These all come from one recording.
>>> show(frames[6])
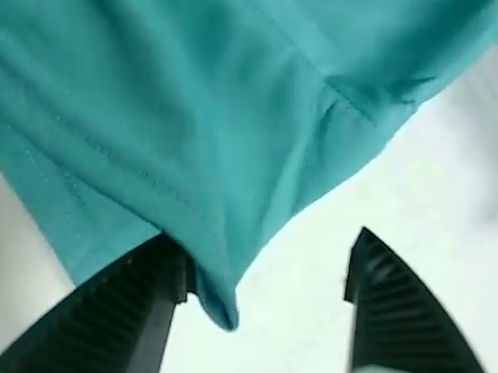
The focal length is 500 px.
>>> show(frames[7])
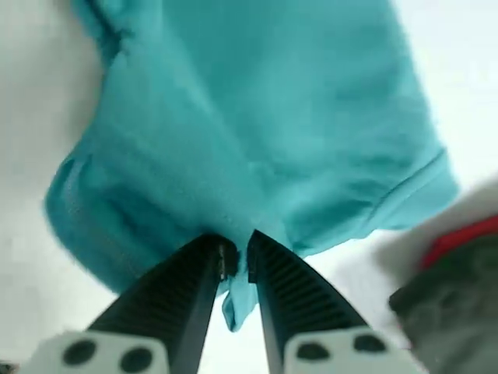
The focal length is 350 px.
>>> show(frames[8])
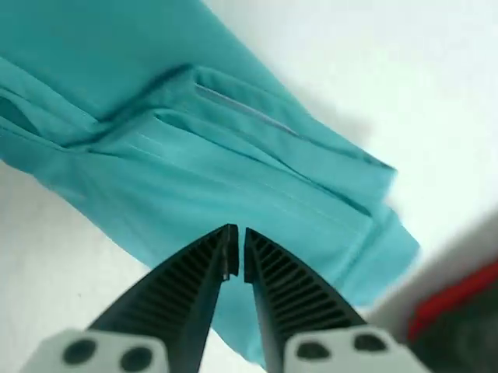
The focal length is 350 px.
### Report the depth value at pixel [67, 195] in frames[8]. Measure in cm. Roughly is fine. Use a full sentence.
The distance between the lens and pixel [67, 195] in frames[8] is 17 cm.

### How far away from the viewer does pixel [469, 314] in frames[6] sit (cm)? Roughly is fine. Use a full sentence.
Along the camera's viewing axis, pixel [469, 314] in frames[6] is 22 cm out.

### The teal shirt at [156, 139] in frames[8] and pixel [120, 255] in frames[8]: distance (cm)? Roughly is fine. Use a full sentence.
The teal shirt at [156, 139] in frames[8] and pixel [120, 255] in frames[8] sit about 6 cm from each other.

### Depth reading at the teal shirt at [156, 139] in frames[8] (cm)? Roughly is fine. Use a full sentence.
The depth at the teal shirt at [156, 139] in frames[8] is 17 cm.

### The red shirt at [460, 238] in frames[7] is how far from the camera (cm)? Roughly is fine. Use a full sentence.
The distance between the lens and the red shirt at [460, 238] in frames[7] is 22 cm.

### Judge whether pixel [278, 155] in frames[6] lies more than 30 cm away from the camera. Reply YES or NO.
NO

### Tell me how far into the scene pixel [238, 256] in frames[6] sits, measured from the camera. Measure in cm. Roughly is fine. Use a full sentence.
Pixel [238, 256] in frames[6] lies at roughly 18 cm from the camera.

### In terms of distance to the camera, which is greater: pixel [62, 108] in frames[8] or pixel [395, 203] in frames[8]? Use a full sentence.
Checking pixel [62, 108] in frames[8] against pixel [395, 203] in frames[8], the farther from the camera turns out to be pixel [395, 203] in frames[8].

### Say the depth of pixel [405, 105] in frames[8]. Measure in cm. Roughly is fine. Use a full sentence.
By my estimate, pixel [405, 105] in frames[8] is 18 cm from the camera.

